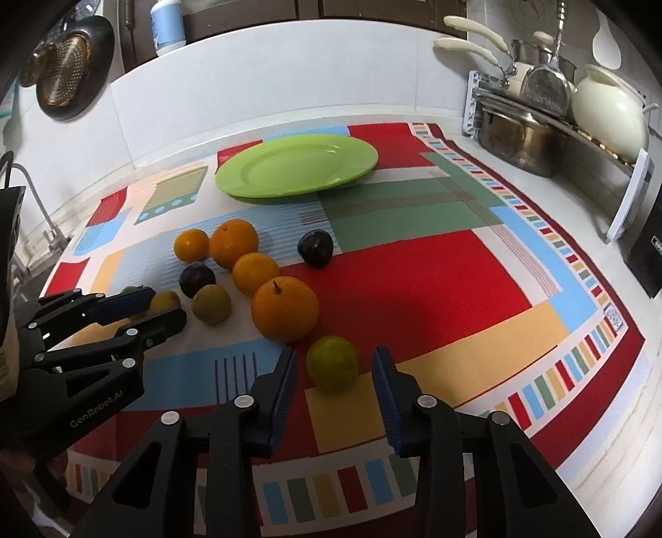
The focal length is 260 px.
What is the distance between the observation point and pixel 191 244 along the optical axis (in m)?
0.195

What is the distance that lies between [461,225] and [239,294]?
214mm

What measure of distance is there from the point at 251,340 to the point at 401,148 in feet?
1.246

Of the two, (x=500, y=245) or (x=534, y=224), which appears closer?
(x=500, y=245)

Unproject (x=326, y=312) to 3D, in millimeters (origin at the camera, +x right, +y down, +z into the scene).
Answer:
(-5, 19, 170)

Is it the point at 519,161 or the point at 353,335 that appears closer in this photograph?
the point at 353,335

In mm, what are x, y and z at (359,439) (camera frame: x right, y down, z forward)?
(13, 81, 115)

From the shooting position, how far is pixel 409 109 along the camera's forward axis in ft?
1.391

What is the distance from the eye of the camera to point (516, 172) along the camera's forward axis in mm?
342

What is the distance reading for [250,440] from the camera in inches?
2.48

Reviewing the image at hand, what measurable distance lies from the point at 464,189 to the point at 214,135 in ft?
1.409

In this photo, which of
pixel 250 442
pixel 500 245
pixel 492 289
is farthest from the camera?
pixel 500 245

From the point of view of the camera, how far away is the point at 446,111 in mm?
435

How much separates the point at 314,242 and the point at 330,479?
155 millimetres

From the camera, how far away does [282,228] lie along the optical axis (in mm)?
235

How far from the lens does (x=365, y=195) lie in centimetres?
26.7

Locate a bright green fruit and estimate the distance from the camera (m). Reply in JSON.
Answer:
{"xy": [332, 364], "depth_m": 0.123}

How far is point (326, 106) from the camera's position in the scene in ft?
1.294
